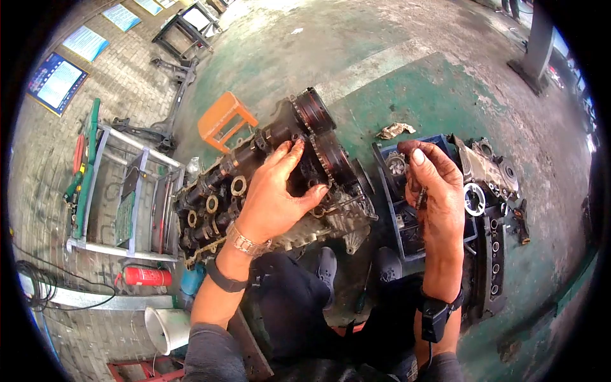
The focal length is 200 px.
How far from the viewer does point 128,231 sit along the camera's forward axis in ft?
2.256

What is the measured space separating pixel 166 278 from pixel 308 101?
4.425 feet

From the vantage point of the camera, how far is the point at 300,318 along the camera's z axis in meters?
0.444

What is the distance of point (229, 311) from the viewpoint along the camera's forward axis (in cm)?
26.9

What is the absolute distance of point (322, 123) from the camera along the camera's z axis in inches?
11.15

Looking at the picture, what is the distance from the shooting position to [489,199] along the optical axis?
1.758 ft

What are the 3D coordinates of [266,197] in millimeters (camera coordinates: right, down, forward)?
(-46, 2, 228)

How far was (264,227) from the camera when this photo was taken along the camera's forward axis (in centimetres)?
23.0

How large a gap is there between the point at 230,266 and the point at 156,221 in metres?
1.311

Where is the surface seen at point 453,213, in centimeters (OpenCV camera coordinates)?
(14.9, 1.9, 15.6)

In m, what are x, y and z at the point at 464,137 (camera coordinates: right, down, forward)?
(0.723, -0.265, 0.648)

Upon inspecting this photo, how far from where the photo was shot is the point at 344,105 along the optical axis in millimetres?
948

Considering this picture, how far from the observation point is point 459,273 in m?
0.177

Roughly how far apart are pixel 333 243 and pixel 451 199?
0.655 m

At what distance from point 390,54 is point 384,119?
55.0 cm

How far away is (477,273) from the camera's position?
0.487m
